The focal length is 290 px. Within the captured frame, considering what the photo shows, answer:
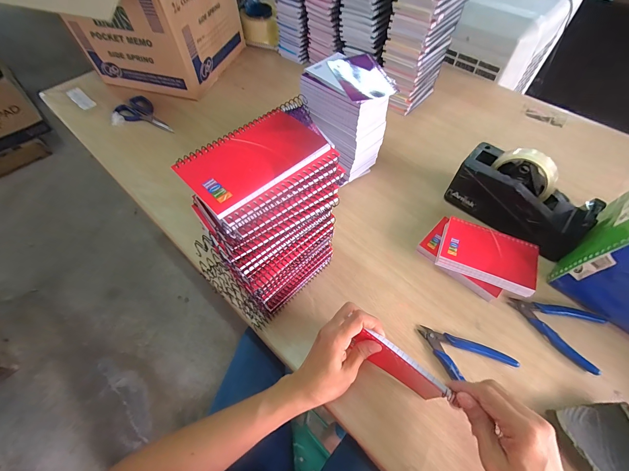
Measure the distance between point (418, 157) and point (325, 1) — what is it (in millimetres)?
435

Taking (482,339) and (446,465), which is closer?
(446,465)

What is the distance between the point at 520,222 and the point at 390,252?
21.2 cm

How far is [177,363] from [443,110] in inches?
54.67

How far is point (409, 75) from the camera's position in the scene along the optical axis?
632 millimetres

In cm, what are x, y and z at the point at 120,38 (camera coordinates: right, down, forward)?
(-45.4, -46.3, 67.3)

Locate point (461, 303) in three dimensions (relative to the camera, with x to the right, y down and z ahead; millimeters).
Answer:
(220, 102, 431)

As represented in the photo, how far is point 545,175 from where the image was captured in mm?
436

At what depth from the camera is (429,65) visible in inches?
25.04

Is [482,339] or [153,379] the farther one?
[153,379]

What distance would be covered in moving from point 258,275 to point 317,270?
0.139 m

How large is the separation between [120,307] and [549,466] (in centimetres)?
167.6

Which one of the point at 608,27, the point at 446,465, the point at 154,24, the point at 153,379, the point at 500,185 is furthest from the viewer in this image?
the point at 608,27

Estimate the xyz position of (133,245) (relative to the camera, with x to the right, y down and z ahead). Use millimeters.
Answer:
(-1031, 58, 1632)

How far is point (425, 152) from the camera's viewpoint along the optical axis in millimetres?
602

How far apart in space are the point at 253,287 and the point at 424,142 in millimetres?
496

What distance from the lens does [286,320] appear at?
422 mm

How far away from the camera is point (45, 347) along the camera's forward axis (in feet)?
4.784

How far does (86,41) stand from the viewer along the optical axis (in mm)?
746

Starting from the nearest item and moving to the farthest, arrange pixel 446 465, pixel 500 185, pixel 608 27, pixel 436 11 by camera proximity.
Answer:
pixel 446 465, pixel 500 185, pixel 436 11, pixel 608 27

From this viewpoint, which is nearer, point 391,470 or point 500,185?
point 391,470

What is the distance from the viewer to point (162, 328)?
1363 millimetres

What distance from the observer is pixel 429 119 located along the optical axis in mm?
664
